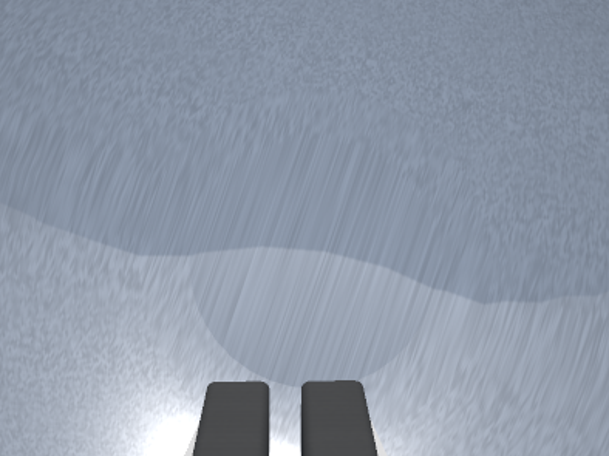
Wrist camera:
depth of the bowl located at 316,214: 0.197 m
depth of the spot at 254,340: 0.200 m
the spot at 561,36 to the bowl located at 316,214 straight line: 0.087 m
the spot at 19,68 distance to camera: 0.161 m
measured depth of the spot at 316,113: 0.195 m
